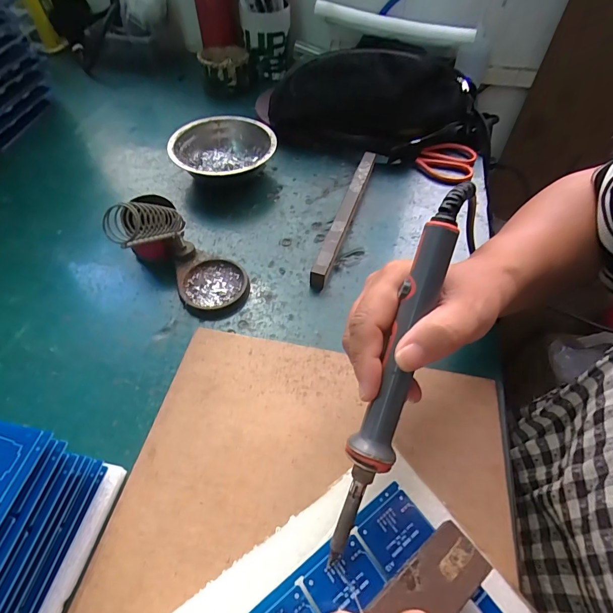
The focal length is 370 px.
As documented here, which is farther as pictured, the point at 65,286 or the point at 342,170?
the point at 342,170

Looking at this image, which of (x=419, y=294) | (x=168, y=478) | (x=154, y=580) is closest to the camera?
(x=419, y=294)

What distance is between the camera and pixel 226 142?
487 millimetres

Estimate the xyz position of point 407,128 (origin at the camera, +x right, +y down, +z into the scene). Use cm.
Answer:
(13.3, -23.4, 48.8)

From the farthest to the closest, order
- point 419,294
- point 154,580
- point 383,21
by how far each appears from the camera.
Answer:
point 383,21 > point 154,580 > point 419,294

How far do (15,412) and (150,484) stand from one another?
0.130 metres

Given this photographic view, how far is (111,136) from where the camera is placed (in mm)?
526

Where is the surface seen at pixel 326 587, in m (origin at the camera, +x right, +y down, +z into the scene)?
(0.011, 0.159, 0.210)

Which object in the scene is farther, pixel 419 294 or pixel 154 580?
pixel 154 580

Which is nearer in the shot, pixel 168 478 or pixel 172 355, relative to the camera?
pixel 168 478

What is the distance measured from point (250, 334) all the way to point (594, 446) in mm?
255

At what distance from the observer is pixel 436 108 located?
461 mm

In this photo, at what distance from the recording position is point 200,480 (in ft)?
0.867

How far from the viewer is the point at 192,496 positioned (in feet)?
0.846

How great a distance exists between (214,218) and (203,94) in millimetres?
295

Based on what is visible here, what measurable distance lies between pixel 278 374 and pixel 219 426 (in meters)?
0.062

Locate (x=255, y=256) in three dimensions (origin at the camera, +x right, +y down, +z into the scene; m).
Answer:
(-0.054, -0.054, 0.398)

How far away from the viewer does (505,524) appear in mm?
250

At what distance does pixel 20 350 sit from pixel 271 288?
0.755 feet

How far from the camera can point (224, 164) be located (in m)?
0.461

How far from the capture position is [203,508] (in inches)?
9.97

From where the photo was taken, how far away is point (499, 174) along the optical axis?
626 millimetres

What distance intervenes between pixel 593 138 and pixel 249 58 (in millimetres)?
558
